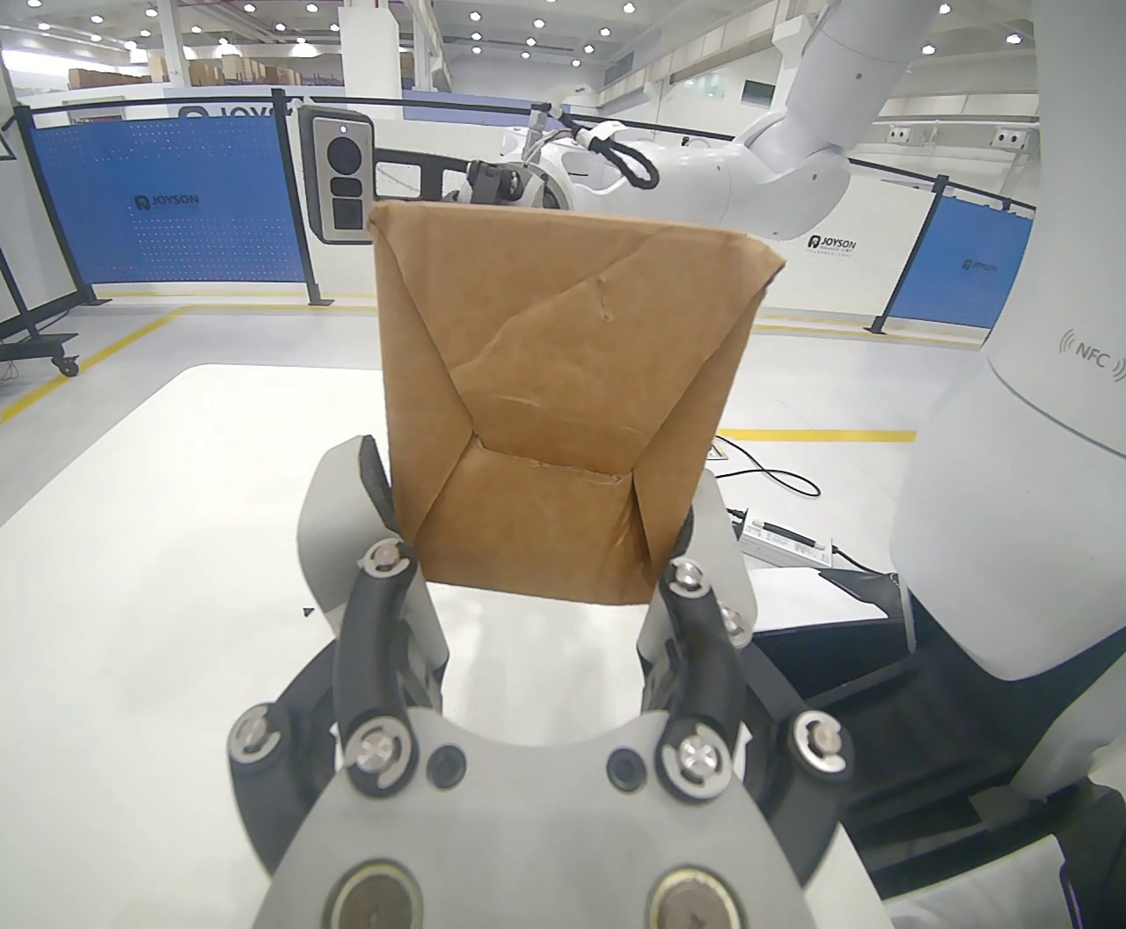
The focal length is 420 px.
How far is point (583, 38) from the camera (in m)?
4.941
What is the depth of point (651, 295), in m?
0.081
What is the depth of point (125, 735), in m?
0.213
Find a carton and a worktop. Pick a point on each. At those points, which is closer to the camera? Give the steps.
Carton: at (563, 352), depth: about 8.6 cm
Worktop: at (157, 547), depth: about 32.2 cm
Compare the depths: 8.6 < 32.2
Closer to the camera: carton
